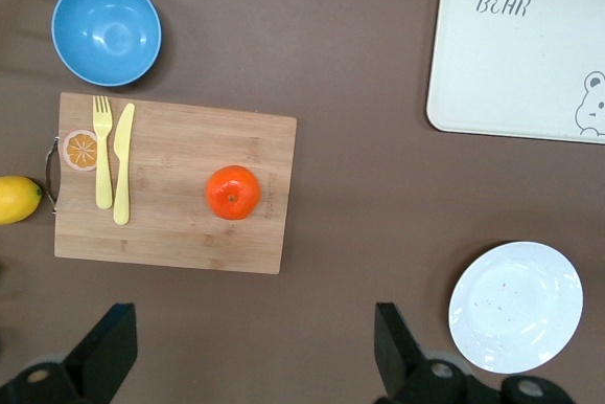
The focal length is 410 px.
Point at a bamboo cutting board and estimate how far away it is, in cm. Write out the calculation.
Location: (180, 142)
Edge pixels: (61, 174), (287, 194)
Span in the image = √((287 − 61)² + (194 − 174)²) = 227 px
Actual span ≈ 32.5 cm
Depth = focal length × actual span / span in the image = 410 × 32.5 / 227 = 58.7 cm
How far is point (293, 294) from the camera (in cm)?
63.7
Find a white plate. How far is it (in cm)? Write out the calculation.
Location: (516, 300)
Edge pixels: (466, 357), (564, 258)
Span in the image = √((564 − 466)² + (357 − 258)²) = 139 px
Actual span ≈ 22.5 cm
Depth = focal length × actual span / span in the image = 410 × 22.5 / 139 = 66.4 cm
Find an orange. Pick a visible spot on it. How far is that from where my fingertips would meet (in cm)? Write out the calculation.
Where the fingertips would meet: at (256, 311), depth ≈ 16.4 cm
Orange: at (233, 187), depth ≈ 53.9 cm
Forward = object depth − fingertip depth = 53.9 − 16.4 = 37.5 cm
Right of the fingertips ≈ -5.5 cm
Down from the fingertips ≈ -2.3 cm
Straight-line distance = √(forward² + right² + down²) = √(37.5² + (-5.5)² + (-2.3)²) = 38.0 cm
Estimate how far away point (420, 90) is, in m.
0.613
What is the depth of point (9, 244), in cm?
59.1
